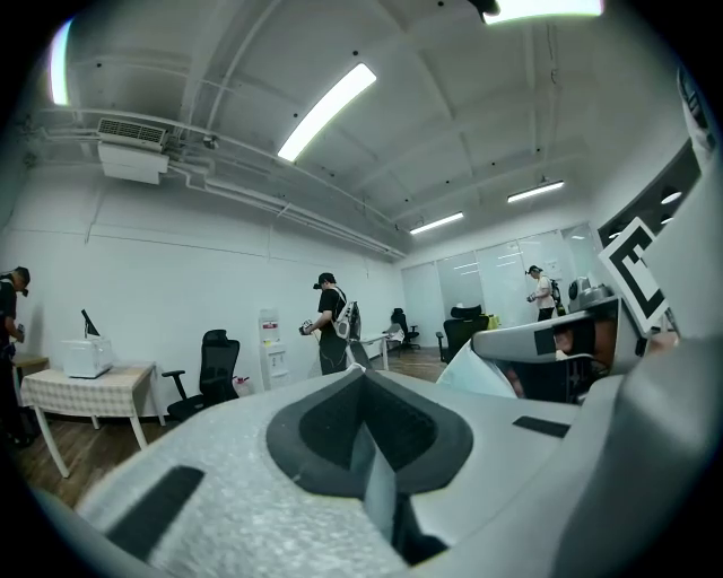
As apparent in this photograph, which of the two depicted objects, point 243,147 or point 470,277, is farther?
point 470,277

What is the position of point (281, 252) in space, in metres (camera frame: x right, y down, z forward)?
(-1.259, -0.547, 2.592)

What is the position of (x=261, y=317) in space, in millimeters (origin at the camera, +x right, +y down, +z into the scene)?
(-1283, 416, 2032)

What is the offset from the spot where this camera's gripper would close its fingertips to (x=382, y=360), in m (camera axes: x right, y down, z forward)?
(0.498, 1.624, 3.511)

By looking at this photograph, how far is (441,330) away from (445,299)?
81.3cm

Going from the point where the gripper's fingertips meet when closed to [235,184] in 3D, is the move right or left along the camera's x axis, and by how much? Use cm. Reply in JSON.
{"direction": "left", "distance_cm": 150.4}

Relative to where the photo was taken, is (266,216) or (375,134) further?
(266,216)

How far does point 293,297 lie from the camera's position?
8.513 ft

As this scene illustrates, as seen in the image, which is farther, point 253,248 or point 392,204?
point 392,204

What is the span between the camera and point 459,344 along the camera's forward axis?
1.721m

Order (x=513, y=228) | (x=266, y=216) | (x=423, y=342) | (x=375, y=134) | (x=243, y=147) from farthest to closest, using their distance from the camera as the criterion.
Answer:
(x=423, y=342) → (x=513, y=228) → (x=266, y=216) → (x=375, y=134) → (x=243, y=147)

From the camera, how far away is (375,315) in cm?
404.6

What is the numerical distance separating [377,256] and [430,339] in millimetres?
2682

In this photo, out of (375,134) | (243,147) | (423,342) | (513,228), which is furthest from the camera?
(423,342)

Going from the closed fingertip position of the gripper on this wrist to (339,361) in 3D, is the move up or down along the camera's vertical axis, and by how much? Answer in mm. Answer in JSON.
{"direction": "down", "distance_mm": 701}

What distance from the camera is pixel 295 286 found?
266.9 centimetres

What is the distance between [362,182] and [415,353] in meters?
3.930

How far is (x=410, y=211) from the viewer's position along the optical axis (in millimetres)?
3811

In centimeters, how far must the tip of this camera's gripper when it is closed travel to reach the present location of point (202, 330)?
240.4

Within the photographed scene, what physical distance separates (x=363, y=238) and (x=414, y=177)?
1.655 meters

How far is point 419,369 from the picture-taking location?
2.831 metres

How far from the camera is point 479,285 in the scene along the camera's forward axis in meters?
3.597

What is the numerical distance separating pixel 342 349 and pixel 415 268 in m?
3.776

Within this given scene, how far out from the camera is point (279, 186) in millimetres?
2375

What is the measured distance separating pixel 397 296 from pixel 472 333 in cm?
325.5

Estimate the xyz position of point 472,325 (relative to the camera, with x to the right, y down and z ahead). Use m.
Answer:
(1.200, 0.423, 1.596)

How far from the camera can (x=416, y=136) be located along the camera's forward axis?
2097 millimetres
